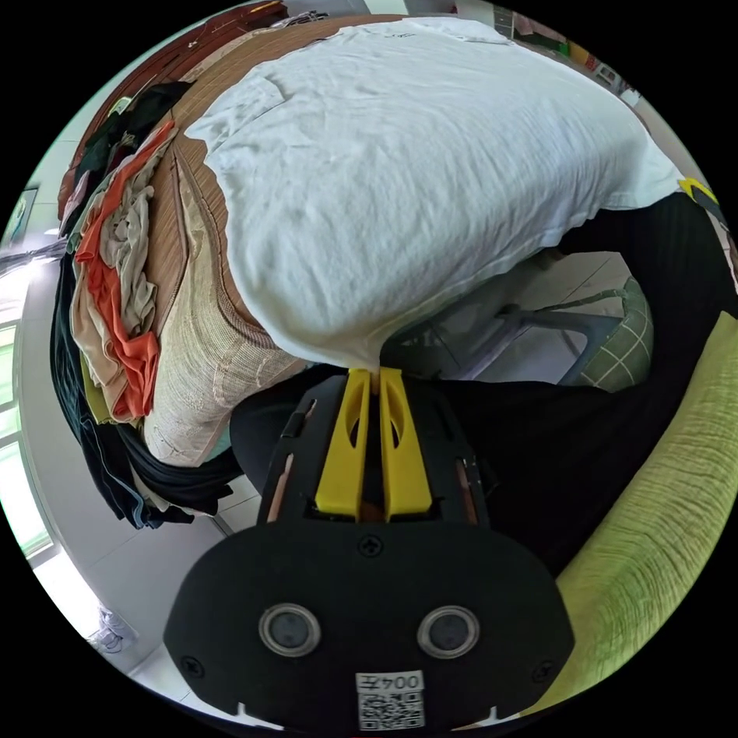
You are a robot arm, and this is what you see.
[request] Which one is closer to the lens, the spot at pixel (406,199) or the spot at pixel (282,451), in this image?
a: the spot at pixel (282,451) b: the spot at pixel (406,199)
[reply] a
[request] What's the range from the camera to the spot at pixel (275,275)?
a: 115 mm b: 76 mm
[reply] a
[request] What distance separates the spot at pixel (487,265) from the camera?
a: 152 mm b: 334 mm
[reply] a
